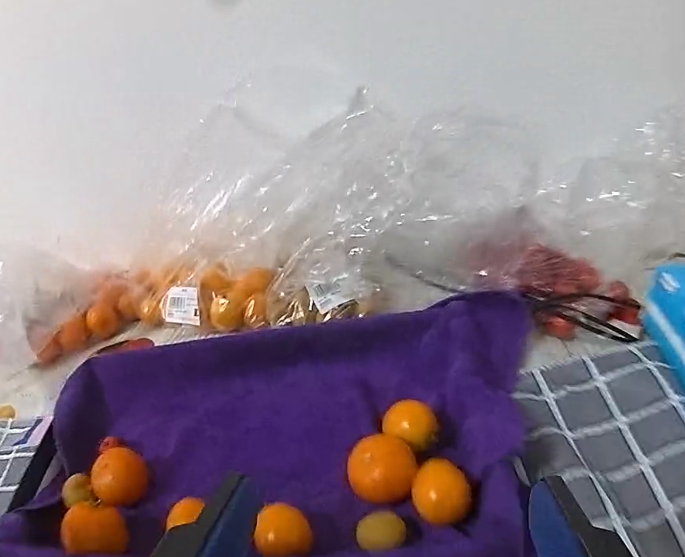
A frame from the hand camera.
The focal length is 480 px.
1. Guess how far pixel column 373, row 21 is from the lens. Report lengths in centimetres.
I'd estimate 43.0 centimetres.
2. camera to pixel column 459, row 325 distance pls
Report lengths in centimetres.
About 33.6 centimetres from the camera.
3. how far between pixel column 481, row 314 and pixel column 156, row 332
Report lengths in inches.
That's roughly 13.3 inches.
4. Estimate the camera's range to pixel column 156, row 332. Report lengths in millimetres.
Close to 489 millimetres.
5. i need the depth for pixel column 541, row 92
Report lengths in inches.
It's 17.4 inches away.
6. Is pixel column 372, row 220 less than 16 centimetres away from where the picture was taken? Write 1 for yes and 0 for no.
0
